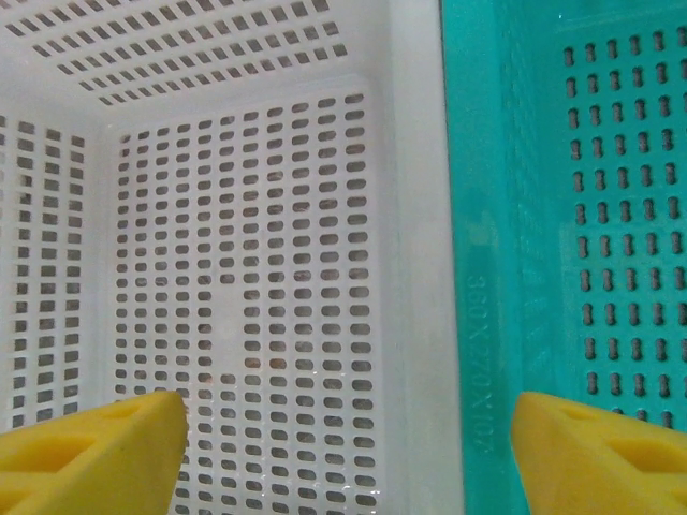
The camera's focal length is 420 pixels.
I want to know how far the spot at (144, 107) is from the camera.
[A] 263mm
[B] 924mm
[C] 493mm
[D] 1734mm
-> [A] 263mm
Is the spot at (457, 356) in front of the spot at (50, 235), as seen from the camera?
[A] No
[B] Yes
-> [B] Yes
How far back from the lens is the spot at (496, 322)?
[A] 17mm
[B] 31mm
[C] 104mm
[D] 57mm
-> [C] 104mm
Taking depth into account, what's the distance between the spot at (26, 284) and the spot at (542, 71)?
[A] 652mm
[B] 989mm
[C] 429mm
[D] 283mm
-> [D] 283mm
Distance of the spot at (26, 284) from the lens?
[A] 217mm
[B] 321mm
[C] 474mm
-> [A] 217mm
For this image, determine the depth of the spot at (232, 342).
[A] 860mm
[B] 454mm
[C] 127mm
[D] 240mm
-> [D] 240mm
